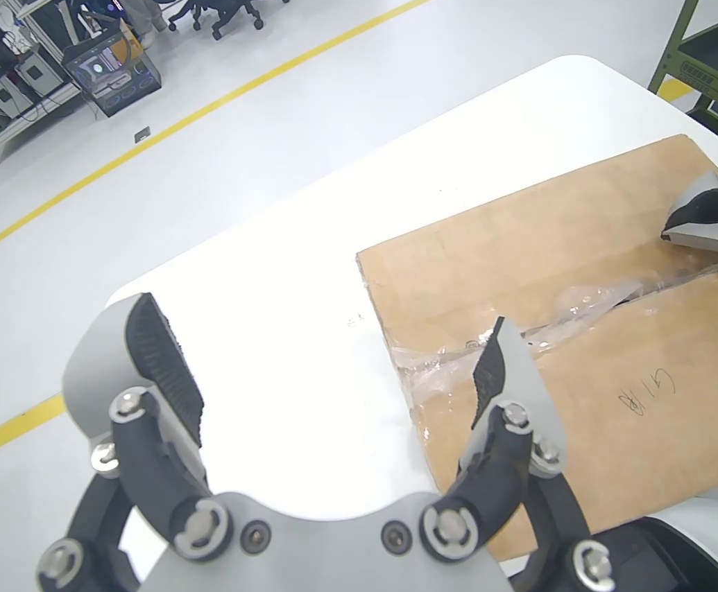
* **the box near column 594, row 386-the spot at pixel column 406, row 136 closer to camera:** box near column 594, row 386
* **the spot at pixel column 147, row 120-the tape near column 594, row 299 closer to camera:** tape near column 594, row 299
* **the spot at pixel column 39, row 290-the spot at pixel column 449, row 401 closer to camera:** spot at pixel column 449, row 401
* **the spot at pixel column 120, row 7-the spot at pixel column 646, row 96 closer to camera:** spot at pixel column 646, row 96
* **range the spot at pixel column 147, row 120 to the tape near column 594, row 299 (centimetres):** 272
* **depth of the spot at pixel column 624, row 295 (centimetres):** 24
